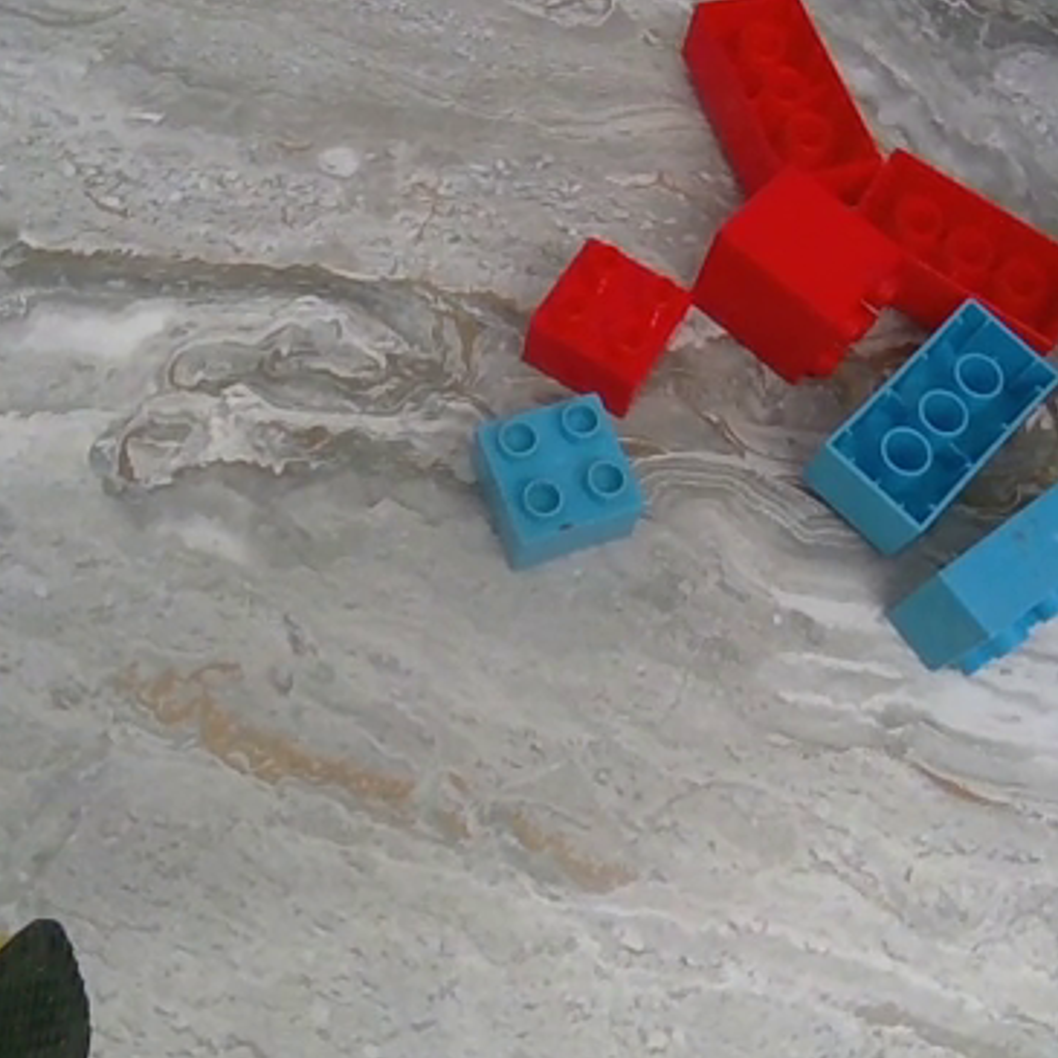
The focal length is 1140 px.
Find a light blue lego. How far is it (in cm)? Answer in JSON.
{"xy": [894, 468], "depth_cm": 27.7}
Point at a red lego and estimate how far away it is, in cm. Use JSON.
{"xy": [772, 91], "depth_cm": 31.4}
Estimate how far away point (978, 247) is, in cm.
30.6
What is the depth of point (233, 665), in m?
0.263
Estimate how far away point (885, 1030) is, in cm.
25.4
